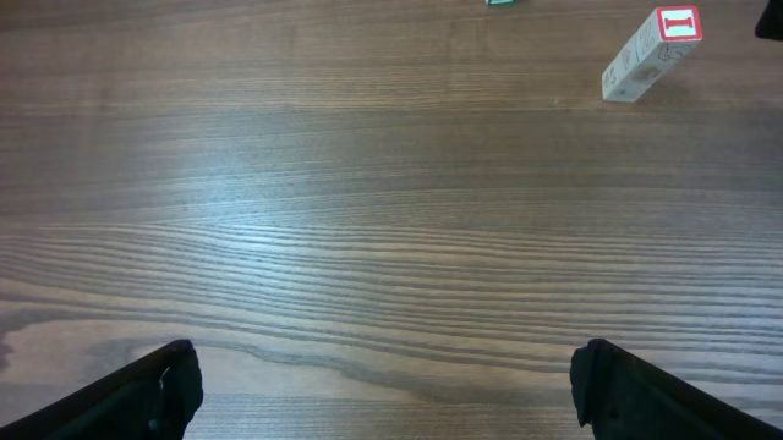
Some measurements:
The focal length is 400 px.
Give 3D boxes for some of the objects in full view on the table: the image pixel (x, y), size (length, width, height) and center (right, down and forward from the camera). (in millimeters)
white and red box: [668, 34], [38, 33, 92], [214, -133, 336] mm

